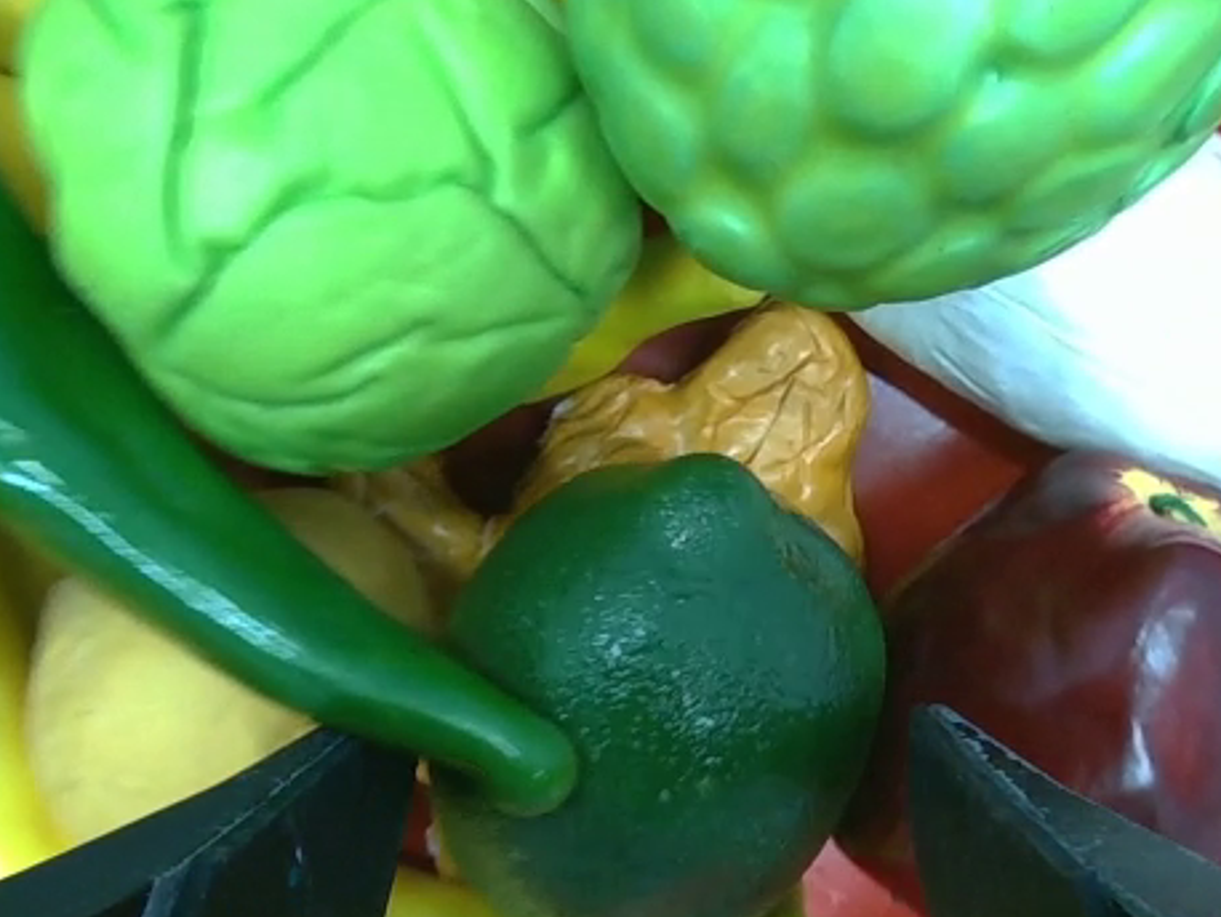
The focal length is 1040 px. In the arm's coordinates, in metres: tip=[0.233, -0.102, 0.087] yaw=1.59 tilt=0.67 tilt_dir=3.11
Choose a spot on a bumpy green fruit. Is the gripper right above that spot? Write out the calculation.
Bumpy green fruit: at (870, 110)
Where the gripper would land: (655, 737)
Offset right in the image ~ 0.018 m
Offset up in the image ~ 0.073 m
Image right, in the arm's axes = (cos(yaw), sin(yaw)) = (cos(1.59), sin(1.59)) = (-0.019, 1.000)
Image up, in the arm's axes = (-sin(yaw), cos(yaw)) = (-1.000, -0.019)
Move = offset right * image right + offset up * image up = 0.018 * (-0.019, 1.000) + 0.073 * (-1.000, -0.019) = (-0.073, 0.017) m
Goal = tip + move = (0.233, -0.102) + (-0.073, 0.017) = (0.160, -0.085) m
Distance to move = sqrt((-0.073)**2 + 0.017**2) = 0.075 m
Lined up (within 0.02 m)? 0.075 >= 0.02, so no
